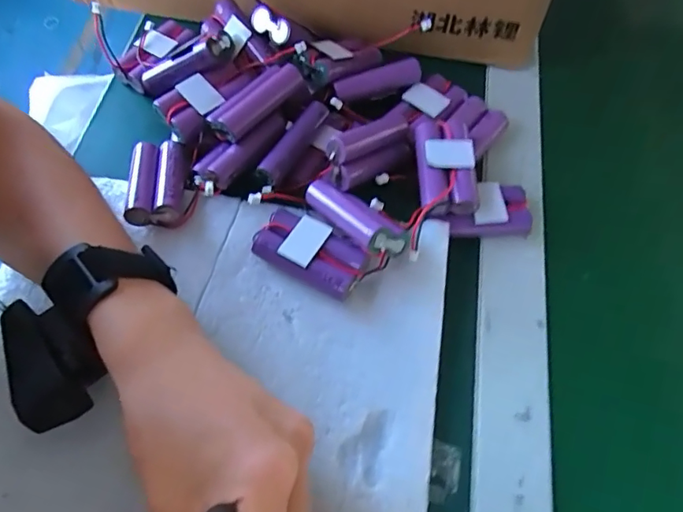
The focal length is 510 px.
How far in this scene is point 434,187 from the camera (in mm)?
331

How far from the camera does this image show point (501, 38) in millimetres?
393

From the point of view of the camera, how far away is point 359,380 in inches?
11.26

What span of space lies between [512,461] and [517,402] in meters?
0.033

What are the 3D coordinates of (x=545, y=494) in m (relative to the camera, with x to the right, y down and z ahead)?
(0.108, 0.126, 0.277)

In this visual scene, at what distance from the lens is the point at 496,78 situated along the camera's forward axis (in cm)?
42.7

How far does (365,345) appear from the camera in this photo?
29.3 cm

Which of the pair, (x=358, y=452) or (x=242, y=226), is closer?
(x=358, y=452)

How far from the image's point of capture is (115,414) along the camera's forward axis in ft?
0.942

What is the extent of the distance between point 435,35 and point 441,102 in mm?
61

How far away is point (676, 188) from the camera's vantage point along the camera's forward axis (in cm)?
74.2

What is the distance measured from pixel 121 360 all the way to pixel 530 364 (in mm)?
228

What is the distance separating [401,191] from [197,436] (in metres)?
0.207

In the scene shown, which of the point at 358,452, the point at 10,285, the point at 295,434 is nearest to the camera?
the point at 295,434

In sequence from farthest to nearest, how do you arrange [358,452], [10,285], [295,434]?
[10,285] > [358,452] > [295,434]

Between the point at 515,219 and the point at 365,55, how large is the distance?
16.6 cm

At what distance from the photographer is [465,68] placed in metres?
0.424

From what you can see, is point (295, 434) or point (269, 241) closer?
point (295, 434)

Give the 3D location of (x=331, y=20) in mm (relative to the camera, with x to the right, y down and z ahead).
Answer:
(-9, -189, 410)

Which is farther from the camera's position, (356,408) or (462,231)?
(462,231)

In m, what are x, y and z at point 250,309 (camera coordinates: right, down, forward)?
(-0.055, 0.033, 0.306)

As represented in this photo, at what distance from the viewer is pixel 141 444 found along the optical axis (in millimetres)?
213

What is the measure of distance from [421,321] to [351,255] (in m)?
0.056
